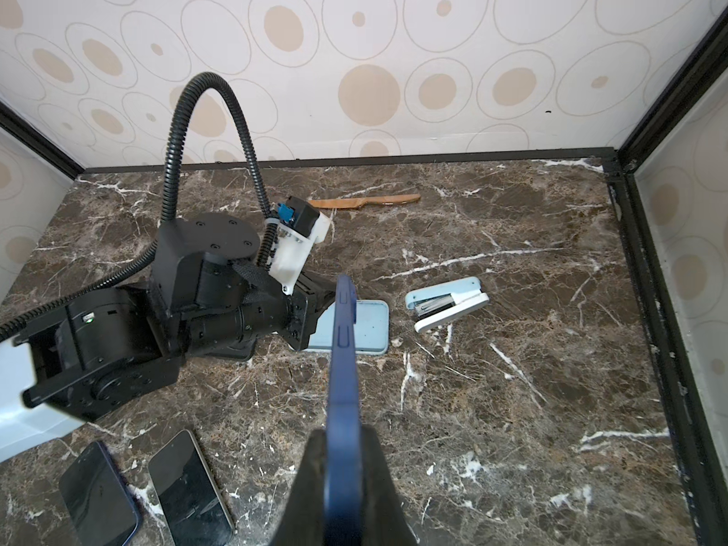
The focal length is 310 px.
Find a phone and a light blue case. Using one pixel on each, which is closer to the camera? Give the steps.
Phone: at (194, 508), depth ~ 39.1 cm
Light blue case: at (372, 310), depth ~ 45.5 cm
Depths: 39.1 < 45.5
Closer to the camera: phone
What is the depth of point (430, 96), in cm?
49.3
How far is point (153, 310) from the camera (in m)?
0.241
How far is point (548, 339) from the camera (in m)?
0.395
